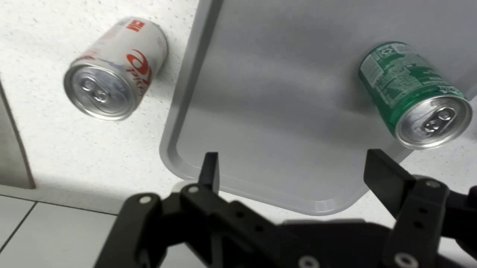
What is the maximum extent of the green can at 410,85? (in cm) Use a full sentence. Measured along its longest side, the green can at 410,85 is about 10.8 centimetres.
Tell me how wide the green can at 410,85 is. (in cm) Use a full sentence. The physical width of the green can at 410,85 comes out to 5.7 centimetres.
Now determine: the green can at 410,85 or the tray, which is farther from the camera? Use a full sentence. Of the pair the green can at 410,85 and the tray, the one farther out is the tray.
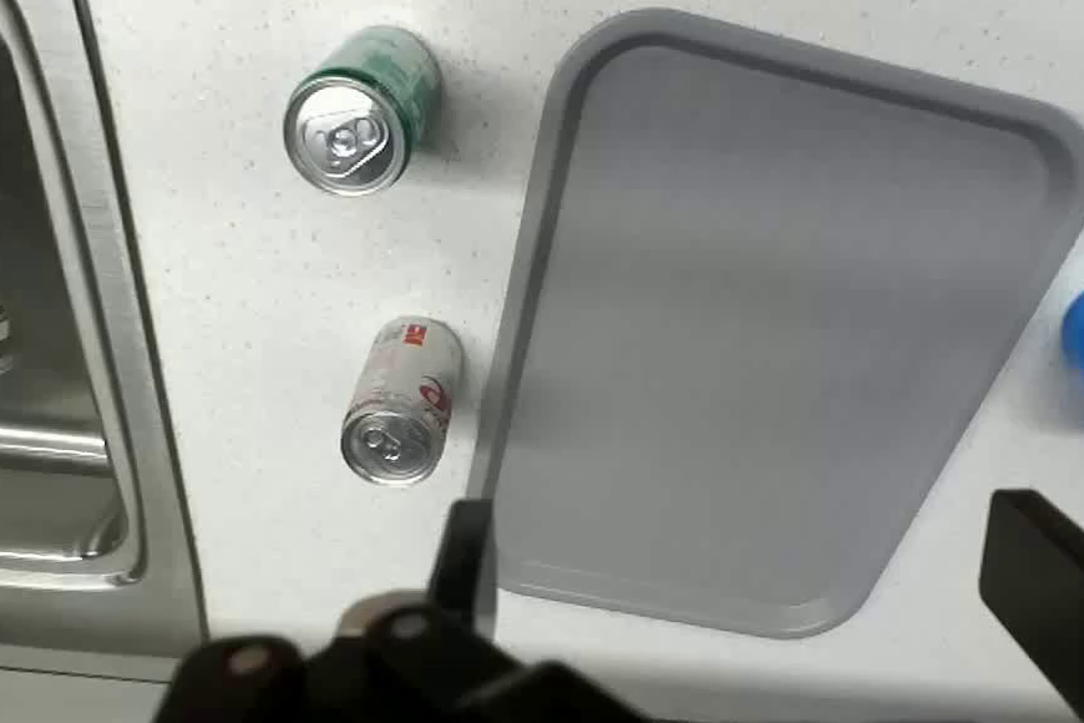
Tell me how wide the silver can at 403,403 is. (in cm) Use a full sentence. The physical width of the silver can at 403,403 comes out to 5.6 centimetres.
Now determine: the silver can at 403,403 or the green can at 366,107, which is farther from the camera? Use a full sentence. Of the pair the silver can at 403,403 and the green can at 366,107, the one farther out is the silver can.
